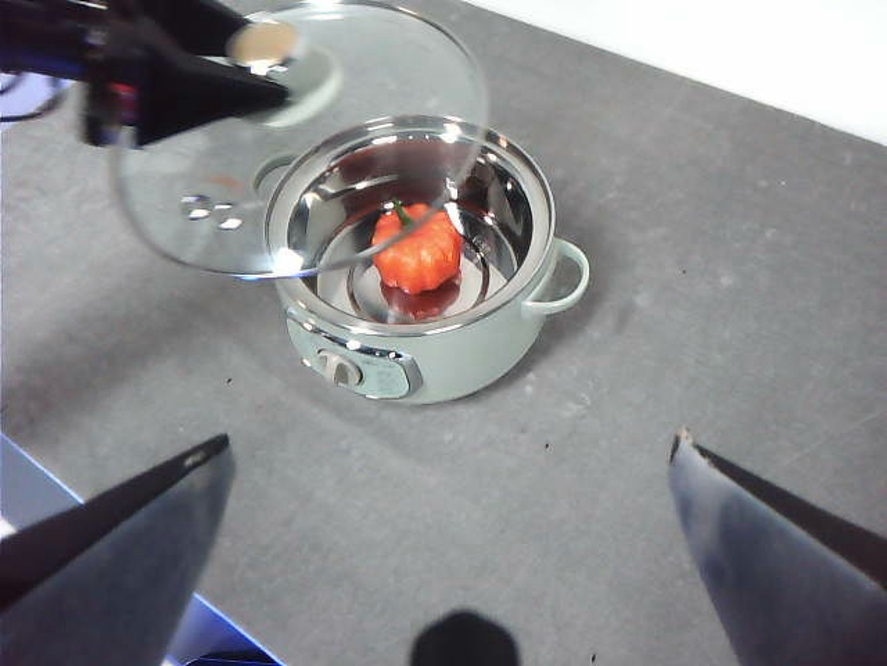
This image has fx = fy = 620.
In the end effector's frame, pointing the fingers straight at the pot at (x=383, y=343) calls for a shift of 0.05 m left and 0.10 m down.
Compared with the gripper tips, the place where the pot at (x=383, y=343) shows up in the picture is higher.
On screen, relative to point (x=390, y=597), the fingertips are higher.
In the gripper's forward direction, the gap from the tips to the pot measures 0.31 m.
